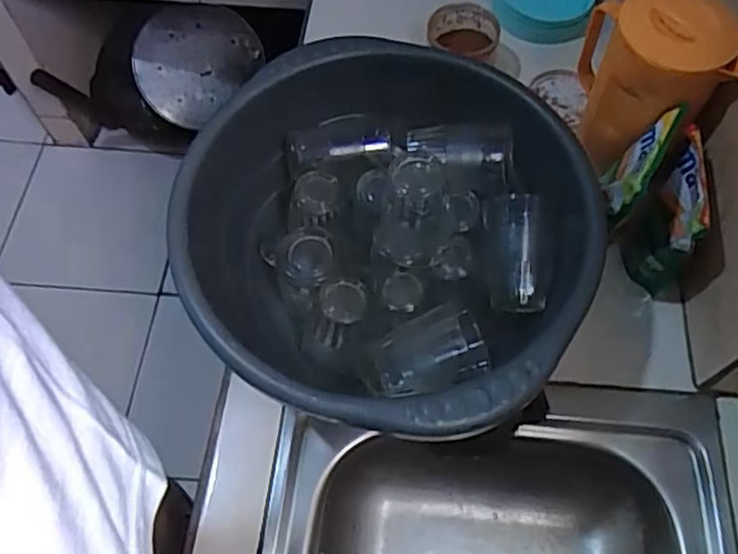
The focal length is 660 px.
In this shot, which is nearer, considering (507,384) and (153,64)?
(507,384)

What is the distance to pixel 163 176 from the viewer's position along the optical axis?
70.06 inches

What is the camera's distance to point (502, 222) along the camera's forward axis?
1.925 feet

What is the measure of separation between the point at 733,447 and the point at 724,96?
12.68 inches

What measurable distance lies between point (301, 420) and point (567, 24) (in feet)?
1.905

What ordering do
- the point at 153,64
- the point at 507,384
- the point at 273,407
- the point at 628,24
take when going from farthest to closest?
the point at 153,64 → the point at 273,407 → the point at 628,24 → the point at 507,384

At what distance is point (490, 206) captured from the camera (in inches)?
23.54

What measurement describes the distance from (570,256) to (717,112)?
8.64 inches

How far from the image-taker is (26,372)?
243 mm

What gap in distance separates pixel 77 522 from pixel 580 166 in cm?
44.4

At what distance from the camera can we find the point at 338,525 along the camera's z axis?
0.677 metres

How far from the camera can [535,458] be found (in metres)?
0.683

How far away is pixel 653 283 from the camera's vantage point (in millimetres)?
670

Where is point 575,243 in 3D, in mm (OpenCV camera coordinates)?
(171, -29, 540)

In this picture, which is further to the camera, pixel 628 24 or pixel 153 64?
pixel 153 64

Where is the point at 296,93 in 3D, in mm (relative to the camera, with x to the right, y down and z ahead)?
(-70, -181, 639)

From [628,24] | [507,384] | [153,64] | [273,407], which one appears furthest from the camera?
[153,64]

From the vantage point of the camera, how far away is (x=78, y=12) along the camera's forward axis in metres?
1.730

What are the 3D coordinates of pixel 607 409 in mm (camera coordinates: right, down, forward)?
(225, 122, 625)

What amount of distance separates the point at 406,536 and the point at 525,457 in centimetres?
14.3

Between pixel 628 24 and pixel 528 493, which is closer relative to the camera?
pixel 628 24

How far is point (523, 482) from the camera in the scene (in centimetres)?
68.6

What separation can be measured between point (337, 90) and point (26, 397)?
477 millimetres
